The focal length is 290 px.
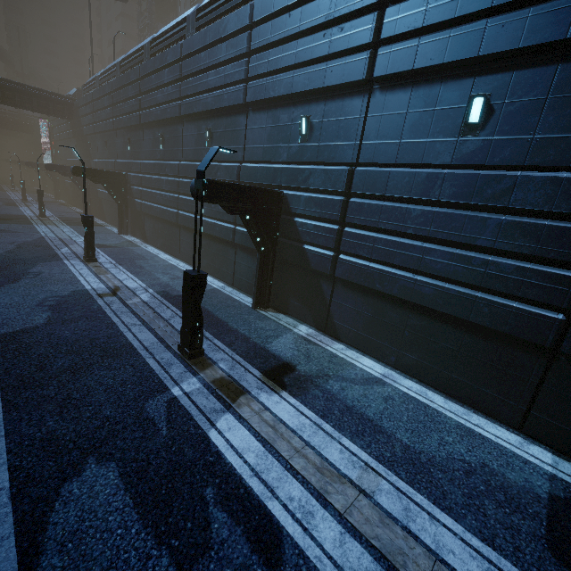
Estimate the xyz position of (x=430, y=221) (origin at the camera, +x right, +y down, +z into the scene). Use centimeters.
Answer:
(387, -170, 763)

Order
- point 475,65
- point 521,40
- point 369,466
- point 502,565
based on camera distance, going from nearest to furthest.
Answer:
1. point 502,565
2. point 369,466
3. point 521,40
4. point 475,65

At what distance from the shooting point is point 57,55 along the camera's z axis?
7200 centimetres

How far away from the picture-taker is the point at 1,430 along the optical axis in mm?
5168

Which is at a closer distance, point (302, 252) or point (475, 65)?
point (475, 65)

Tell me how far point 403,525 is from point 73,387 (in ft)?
23.2

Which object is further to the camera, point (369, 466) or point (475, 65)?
point (475, 65)

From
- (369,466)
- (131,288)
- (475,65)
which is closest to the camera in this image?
(369,466)

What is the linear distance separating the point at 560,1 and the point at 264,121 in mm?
8914

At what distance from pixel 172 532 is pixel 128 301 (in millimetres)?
9053

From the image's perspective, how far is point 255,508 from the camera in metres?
4.48

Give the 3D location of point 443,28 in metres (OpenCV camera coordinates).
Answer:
(3.91, -6.36, 7.05)

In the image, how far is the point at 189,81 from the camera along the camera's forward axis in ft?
49.3

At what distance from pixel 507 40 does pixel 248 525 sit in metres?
10.5

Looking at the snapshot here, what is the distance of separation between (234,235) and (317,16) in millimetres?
8595

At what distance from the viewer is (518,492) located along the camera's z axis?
5.39m

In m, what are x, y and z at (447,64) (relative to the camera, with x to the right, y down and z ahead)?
(3.97, -5.41, 7.00)

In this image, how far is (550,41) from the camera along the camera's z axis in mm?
5703

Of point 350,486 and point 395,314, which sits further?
point 395,314

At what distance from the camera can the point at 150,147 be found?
65.0 feet

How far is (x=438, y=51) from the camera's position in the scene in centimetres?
706

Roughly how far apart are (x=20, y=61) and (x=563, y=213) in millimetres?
90808

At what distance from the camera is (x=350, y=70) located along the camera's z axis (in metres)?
8.72
